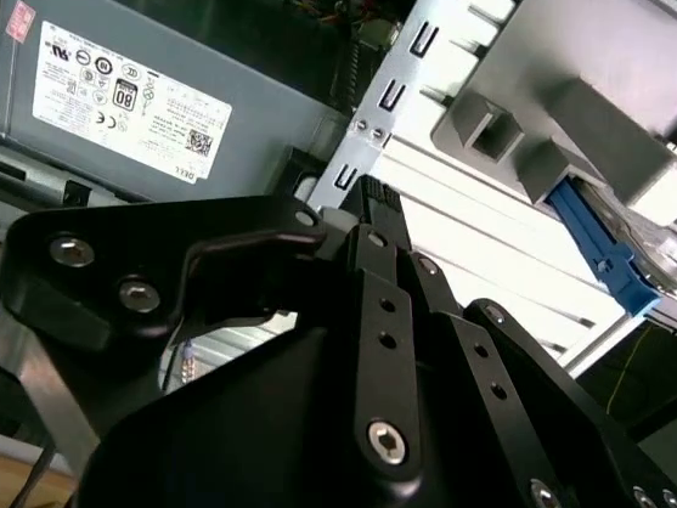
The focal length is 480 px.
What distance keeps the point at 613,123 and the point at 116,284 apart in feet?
0.927

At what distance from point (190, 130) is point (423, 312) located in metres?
0.140

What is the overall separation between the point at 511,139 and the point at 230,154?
19.6 centimetres

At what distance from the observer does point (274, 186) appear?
21.4 cm

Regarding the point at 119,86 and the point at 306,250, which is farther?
the point at 119,86

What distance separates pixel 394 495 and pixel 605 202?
31.0 centimetres

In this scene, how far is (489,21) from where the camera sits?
1.023 ft

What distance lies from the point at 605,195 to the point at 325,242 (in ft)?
0.924

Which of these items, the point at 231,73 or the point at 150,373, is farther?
the point at 231,73

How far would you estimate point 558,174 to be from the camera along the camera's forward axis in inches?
12.84

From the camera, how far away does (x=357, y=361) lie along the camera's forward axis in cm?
7.6

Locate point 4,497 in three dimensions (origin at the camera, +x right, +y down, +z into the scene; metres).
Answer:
(-0.631, 0.460, 0.918)

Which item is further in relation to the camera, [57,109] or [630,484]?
[57,109]

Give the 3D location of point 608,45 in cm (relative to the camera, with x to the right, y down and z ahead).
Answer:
(17.9, -13.9, 31.1)

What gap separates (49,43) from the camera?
18.4 cm

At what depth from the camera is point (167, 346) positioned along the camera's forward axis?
75mm

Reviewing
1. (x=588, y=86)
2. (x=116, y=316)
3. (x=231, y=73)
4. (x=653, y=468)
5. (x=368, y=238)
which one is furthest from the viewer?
(x=588, y=86)

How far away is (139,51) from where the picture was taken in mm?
184

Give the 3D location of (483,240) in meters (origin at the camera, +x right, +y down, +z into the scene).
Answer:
(0.125, -0.012, 0.413)

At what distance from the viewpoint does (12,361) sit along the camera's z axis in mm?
77

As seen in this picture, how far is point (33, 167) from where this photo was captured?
8.14 inches

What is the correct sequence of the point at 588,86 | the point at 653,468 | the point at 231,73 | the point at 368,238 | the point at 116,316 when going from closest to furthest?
the point at 116,316, the point at 653,468, the point at 368,238, the point at 231,73, the point at 588,86

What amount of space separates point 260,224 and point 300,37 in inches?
7.36
